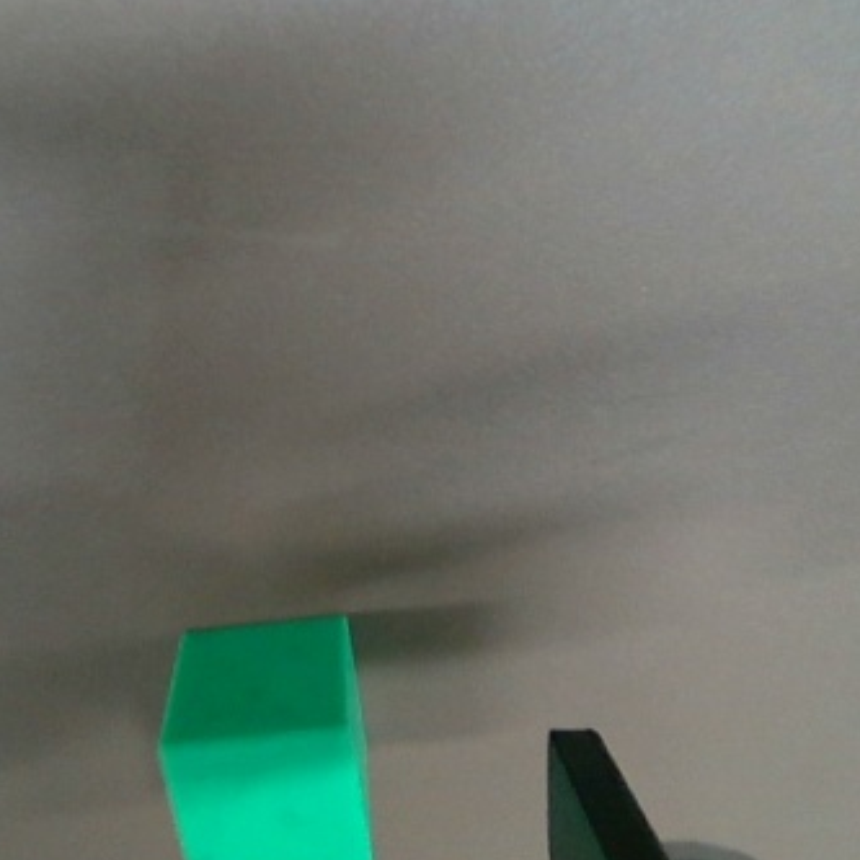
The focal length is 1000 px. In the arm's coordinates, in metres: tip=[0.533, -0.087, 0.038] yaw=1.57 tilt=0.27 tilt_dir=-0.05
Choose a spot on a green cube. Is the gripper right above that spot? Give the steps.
Green cube: at (262, 729)
Where the gripper would land: (281, 603)
Offset right in the image ≈ -0.002 m
Offset up in the image ≈ -0.006 m
Image right, in the arm's axes = (cos(yaw), sin(yaw)) = (cos(1.57), sin(1.57)) = (0.001, 1.000)
Image up, in the arm's axes = (-sin(yaw), cos(yaw)) = (-1.000, 0.001)
Move = offset right × image right + offset up × image up = -0.002 × (0.001, 1.000) + (-0.006) × (-1.000, 0.001) = (0.006, -0.002) m
Goal = tip + move = (0.533, -0.087) + (0.006, -0.002) = (0.539, -0.089) m
Length of the move = √(0.006² + (-0.002)²) = 0.006 m
Lined up (within 0.02 m)? 0.006 < 0.02, so yes
